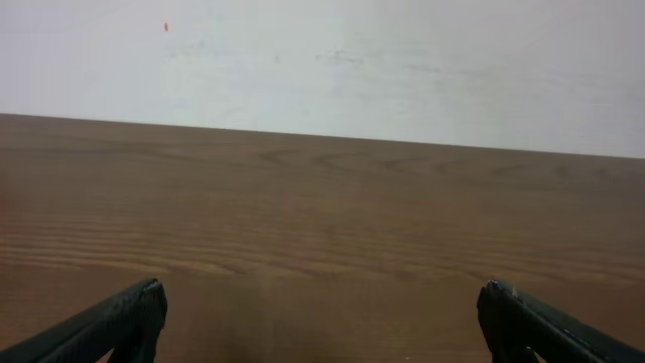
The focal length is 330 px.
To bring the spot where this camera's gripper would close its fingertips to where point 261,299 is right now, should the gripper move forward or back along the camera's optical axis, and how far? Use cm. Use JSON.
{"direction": "forward", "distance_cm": 19.7}

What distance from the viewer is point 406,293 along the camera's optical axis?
314 mm

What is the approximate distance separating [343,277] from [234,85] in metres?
0.384

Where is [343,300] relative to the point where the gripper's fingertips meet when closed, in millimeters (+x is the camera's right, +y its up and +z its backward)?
(18, -75, -205)

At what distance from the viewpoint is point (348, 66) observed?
21.56 inches

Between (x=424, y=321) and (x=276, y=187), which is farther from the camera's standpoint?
(x=276, y=187)

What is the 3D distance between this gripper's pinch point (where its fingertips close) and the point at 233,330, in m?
0.204

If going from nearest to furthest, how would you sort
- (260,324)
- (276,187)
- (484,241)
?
(260,324)
(484,241)
(276,187)

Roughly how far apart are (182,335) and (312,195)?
0.237 meters

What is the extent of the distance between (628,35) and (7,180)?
969 millimetres

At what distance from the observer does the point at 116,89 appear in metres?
0.541

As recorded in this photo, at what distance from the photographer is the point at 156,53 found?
1.695ft

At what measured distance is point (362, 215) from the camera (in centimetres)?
41.8

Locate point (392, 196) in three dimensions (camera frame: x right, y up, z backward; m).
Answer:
(0.096, -0.019, -0.464)

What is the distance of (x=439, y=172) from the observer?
540 millimetres

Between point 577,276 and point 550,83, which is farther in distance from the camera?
point 550,83

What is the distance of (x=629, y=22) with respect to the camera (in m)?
0.549

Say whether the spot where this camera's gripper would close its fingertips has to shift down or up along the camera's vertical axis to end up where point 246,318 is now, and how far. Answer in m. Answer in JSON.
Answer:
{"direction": "down", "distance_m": 0.080}

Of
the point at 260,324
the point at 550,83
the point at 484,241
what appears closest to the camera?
the point at 260,324

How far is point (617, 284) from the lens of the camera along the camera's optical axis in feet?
1.156

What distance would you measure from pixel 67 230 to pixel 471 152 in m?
0.628

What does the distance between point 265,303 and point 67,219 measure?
0.826 ft

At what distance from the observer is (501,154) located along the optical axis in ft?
2.072

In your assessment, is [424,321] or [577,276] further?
[577,276]

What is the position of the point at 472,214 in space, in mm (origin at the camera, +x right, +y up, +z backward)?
(200, -43, -442)

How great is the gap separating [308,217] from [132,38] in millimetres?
398

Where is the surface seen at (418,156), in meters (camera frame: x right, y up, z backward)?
(0.169, 0.047, -0.586)
